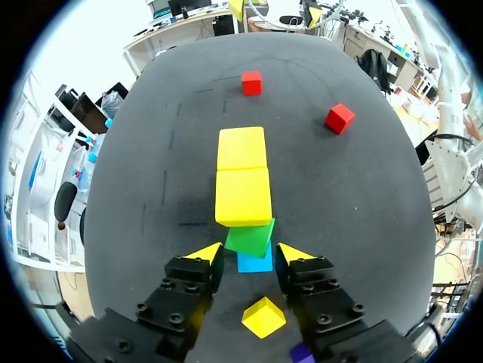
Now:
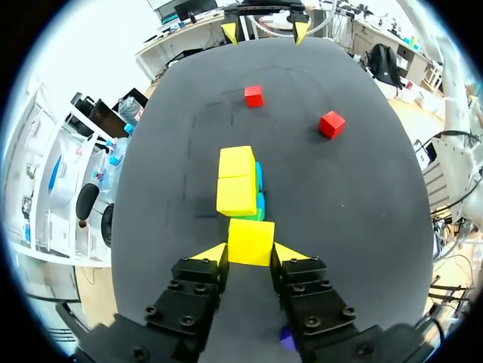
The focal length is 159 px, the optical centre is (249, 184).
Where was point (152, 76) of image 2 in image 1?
[137, 72]
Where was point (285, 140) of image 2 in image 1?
[288, 132]
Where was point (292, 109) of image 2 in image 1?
[293, 99]
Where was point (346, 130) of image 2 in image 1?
[353, 125]
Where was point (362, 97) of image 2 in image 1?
[364, 95]
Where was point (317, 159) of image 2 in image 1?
[324, 155]
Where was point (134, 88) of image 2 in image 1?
[119, 83]
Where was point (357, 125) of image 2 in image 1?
[362, 122]
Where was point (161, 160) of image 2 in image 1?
[139, 152]
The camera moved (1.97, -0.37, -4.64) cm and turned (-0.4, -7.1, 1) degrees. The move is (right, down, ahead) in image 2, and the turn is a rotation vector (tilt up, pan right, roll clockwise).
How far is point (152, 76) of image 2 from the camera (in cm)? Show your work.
Match in image 1: (137, 72)
Lens distortion: too large to triangulate
Estimated depth ~ 187.9 cm
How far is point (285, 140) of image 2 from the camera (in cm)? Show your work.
Match in image 1: (288, 132)
Lens distortion: small
Corrected for the turn = (288, 132) rotated by (0.4, 7.1, -1) degrees = (309, 128)
Shift in x = 309 - 285 = 24 px
Pixels from centre = 309 - 249 = 60 px
Depth = (focal length * move right - pixels from centre * move ahead) / shift = (159 * 1.97 - 60 * (-4.64)) / 24 = (313.23 - (-278.4)) / 24 = 591.63 / 24 = 24.7 cm
